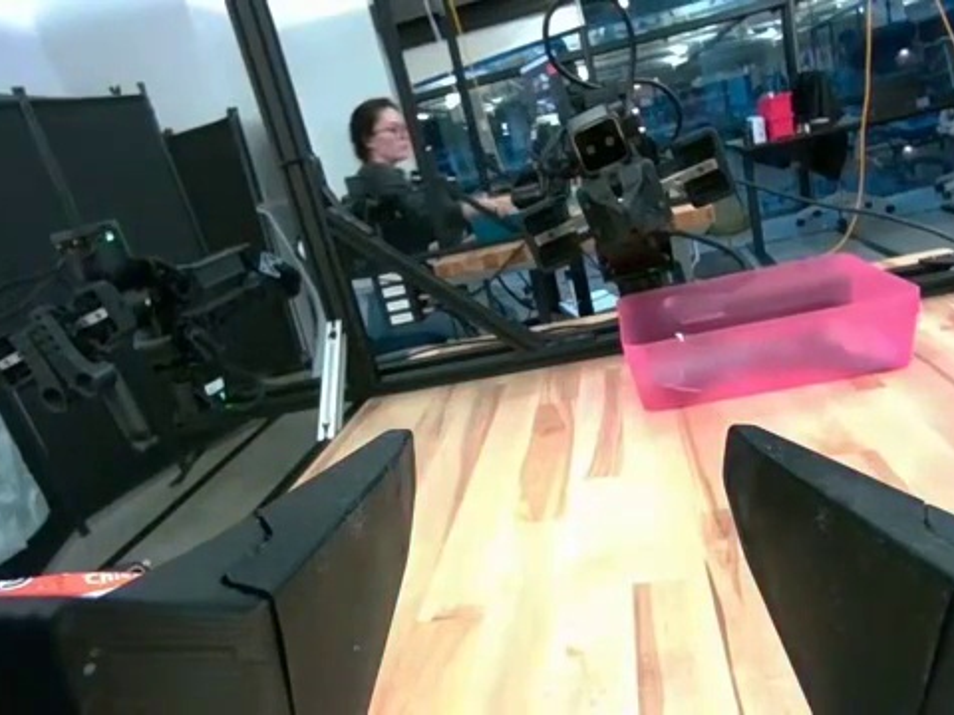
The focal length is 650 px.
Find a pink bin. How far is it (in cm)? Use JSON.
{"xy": [797, 324], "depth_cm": 54.8}
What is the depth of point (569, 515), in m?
0.463
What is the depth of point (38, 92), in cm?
314.3
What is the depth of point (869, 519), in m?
0.075
